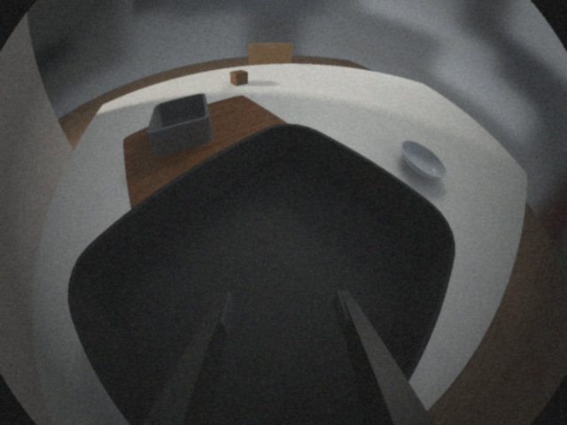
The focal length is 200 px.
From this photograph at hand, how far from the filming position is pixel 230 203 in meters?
0.215

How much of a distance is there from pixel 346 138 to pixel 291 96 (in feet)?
0.637

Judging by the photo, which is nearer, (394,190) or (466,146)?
(394,190)

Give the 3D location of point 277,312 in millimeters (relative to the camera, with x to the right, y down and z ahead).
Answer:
(-5, 83, 152)

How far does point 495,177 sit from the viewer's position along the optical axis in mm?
358

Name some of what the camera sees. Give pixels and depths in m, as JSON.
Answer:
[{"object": "tray", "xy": [183, 131], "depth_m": 0.248}, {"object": "block", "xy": [239, 77], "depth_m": 0.429}, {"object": "bin", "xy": [279, 272], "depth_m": 0.174}, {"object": "bowl", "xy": [423, 159], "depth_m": 0.312}]

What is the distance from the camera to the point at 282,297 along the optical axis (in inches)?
6.33

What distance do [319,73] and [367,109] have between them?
0.288 metres

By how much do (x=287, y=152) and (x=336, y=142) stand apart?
0.222 ft

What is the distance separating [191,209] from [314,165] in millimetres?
152

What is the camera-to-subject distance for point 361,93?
500 mm

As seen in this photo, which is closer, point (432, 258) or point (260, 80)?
point (432, 258)

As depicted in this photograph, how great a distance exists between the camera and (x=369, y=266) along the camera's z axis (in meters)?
0.183

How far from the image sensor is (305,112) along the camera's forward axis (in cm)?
36.8

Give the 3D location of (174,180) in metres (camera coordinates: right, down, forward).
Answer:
(-0.093, -0.027, 0.153)

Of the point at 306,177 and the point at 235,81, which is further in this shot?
the point at 235,81

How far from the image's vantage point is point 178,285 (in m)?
0.156

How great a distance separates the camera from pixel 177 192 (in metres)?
0.160
